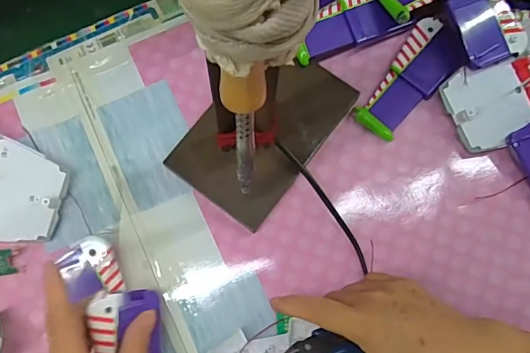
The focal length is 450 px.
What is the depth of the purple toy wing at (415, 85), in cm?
41.5
